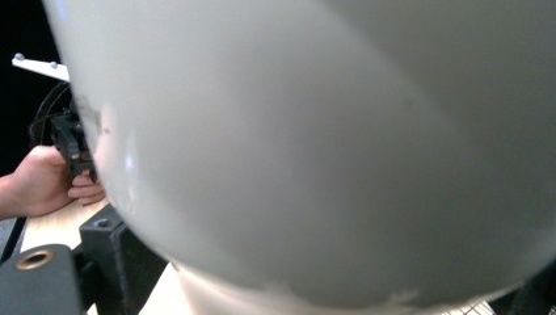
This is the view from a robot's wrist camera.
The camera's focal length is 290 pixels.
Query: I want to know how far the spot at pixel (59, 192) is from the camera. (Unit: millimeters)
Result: Approx. 341 mm
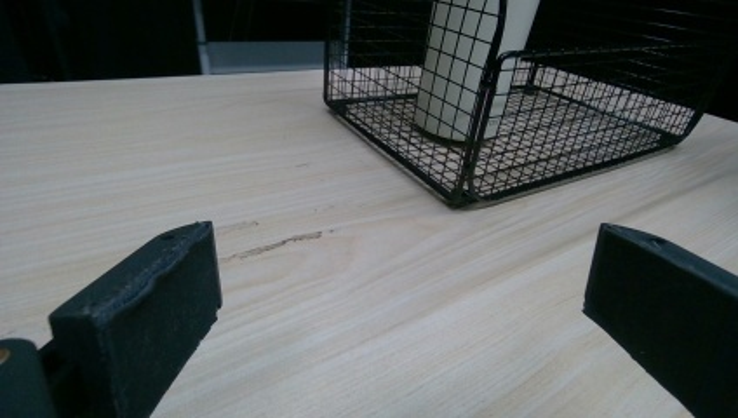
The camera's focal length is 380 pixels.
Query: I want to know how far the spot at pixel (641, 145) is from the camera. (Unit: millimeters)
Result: Approx. 379 mm
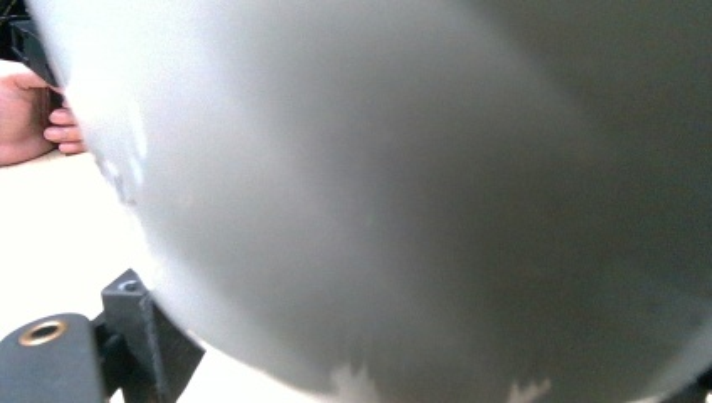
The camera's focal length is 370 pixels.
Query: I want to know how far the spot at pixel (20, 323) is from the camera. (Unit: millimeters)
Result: Approx. 199 mm
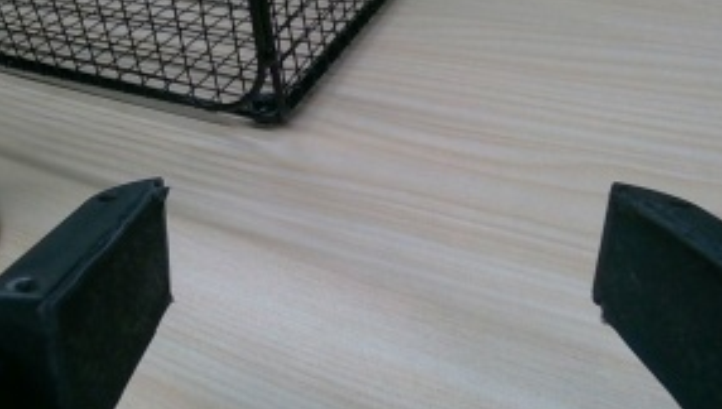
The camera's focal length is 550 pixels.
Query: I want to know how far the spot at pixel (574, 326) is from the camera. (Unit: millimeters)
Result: Approx. 159 mm
